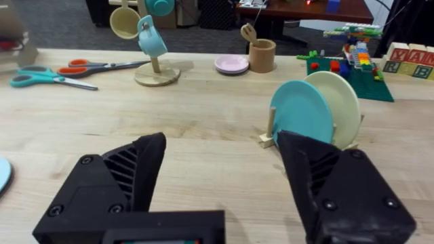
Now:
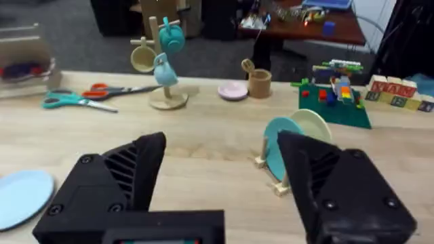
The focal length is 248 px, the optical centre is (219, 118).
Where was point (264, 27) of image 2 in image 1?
[263, 6]
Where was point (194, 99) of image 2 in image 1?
[187, 74]
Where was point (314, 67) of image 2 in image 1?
[325, 33]
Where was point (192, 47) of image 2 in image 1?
[188, 35]
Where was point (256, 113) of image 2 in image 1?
[259, 88]
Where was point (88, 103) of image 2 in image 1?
[64, 80]
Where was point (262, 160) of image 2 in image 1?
[269, 138]
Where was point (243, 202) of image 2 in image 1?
[247, 188]
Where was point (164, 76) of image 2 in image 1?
[150, 42]
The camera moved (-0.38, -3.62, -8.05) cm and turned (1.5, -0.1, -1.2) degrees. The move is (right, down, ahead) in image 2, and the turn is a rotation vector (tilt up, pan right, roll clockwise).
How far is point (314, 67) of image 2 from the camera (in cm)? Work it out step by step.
Same point in image 1: (325, 33)
Lens distortion: small
With the camera's turn undone = (325, 33) rotated by (-1.5, 0.1, 1.2) degrees = (326, 42)
Disparity in y = 42 - 67 = -25 px
Pixels from centre = 42 - 118 = -76 px
Depth = (focal length × move down - pixels from centre × move ahead) / disparity = (248 × (-3.62) - (-76) × (-8.05)) / (-25) = (-897.76 - 611.8) / (-25) = -1509.56 / (-25) = 60.4 cm
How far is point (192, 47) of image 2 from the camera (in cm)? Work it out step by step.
Same point in image 1: (188, 35)
Lens distortion: small
With the camera's turn undone = (188, 35) rotated by (-1.5, 0.1, 1.2) degrees = (190, 42)
Disparity in y = 42 - 47 = -5 px, too small to triangulate
Estimated depth ≈ 309.8 cm
